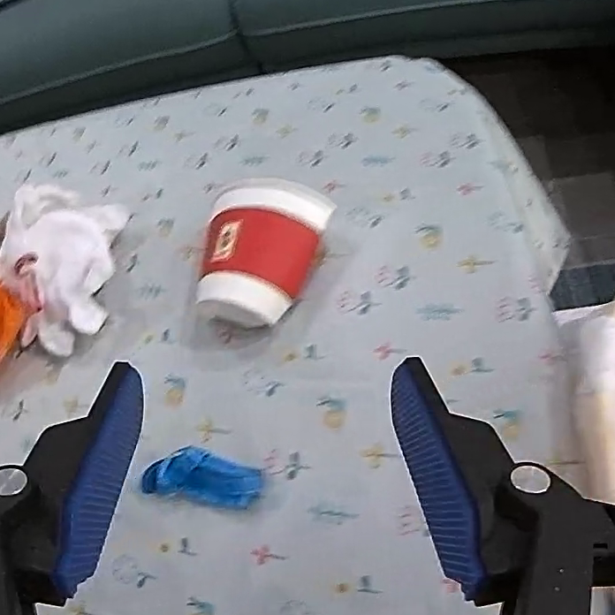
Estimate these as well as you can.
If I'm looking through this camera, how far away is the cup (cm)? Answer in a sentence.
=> The camera sees the cup at a depth of 33.0 centimetres.
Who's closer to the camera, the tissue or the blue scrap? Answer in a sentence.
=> Depth-wise, of the tissue and the blue scrap, the nearer is the blue scrap.
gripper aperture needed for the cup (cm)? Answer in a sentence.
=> The cup measures 7.2 centimetres across.
